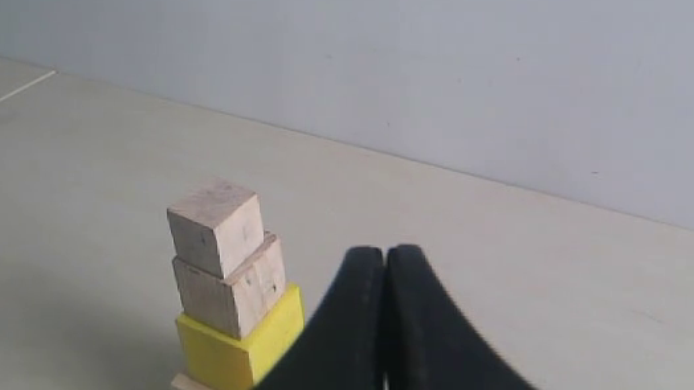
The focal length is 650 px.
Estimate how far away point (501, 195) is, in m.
0.754
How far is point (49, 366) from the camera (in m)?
0.576
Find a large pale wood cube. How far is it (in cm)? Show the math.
Pixel: (215, 224)
Endpoints: (176, 254), (258, 205)
Apparent span = √((258 - 176)² + (254 - 205)²) = 96 px
Physical span ≈ 5.7 cm
Distance = focal length · physical span / apparent span = 650 · 5.7 / 96 = 38.6 cm
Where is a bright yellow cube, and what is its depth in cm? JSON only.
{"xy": [227, 364], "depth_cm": 42.9}
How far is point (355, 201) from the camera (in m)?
0.756
